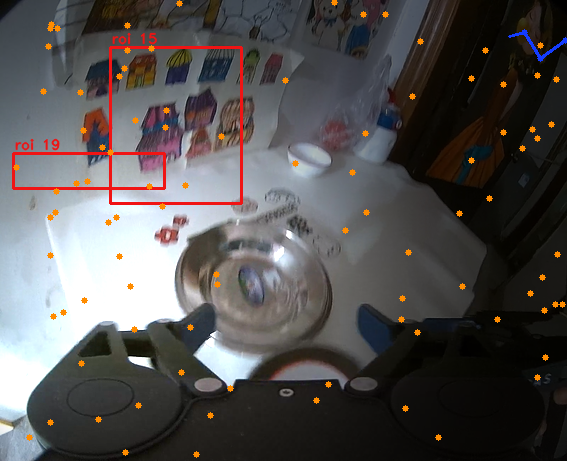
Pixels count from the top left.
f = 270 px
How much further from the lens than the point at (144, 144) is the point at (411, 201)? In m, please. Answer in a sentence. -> That's about 0.213 m.
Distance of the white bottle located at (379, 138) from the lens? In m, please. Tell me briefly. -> Estimated at 0.570 m.
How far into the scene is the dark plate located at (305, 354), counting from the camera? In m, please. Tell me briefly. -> 0.203 m.
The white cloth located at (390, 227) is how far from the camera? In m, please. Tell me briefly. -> About 0.454 m.
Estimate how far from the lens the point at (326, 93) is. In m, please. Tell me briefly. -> About 0.534 m.
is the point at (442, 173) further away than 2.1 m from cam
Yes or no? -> no
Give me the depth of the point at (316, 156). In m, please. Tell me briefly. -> Somewhere near 0.512 m.
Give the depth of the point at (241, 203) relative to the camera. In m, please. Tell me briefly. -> Around 0.391 m.
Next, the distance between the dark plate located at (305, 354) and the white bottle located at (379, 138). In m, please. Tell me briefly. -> Approximately 0.543 m.
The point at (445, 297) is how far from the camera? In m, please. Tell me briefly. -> About 0.368 m from the camera.
